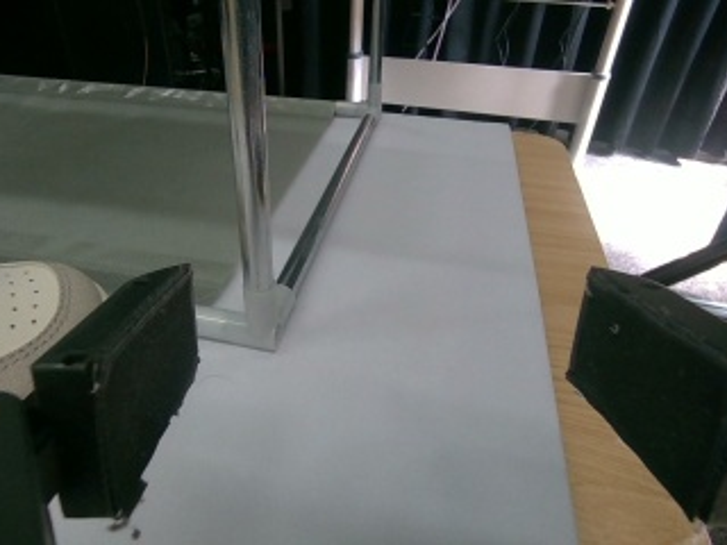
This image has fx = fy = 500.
Query: What's the camera depth reading for the surface at (532, 448)? Tell me briefly.
Result: 15.3cm.
Query: Next: the surface at (519, 98) or the surface at (539, 307), which is closer to the camera? Answer in a sentence.
Result: The surface at (539, 307) is nearer.
Query: How far away from the viewer does the surface at (435, 235) sit? Tell me briefly.
Result: Around 25.3cm.
Query: How far does the camera sit from the surface at (155, 225)? Answer in a sentence.
Result: I'd say 24.1cm.
Query: Which one's nearer, the surface at (444, 187) or the surface at (119, 53)? Tell me briefly.
Result: Should be the surface at (444, 187).
Query: Give an estimate of the distance between the surface at (435, 235) and the surface at (519, 98). Tell me briefly.
Result: Around 151.0cm.
Query: I'd like to know the distance between the surface at (539, 307) and the surface at (532, 448). Tell me briefly.
Result: roughly 7.3cm
